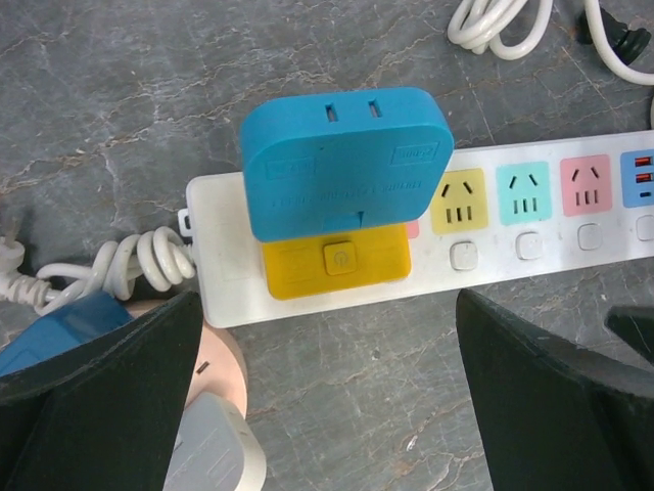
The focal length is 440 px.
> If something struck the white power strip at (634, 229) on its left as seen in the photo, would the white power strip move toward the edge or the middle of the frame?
the edge
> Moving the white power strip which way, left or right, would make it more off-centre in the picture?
right
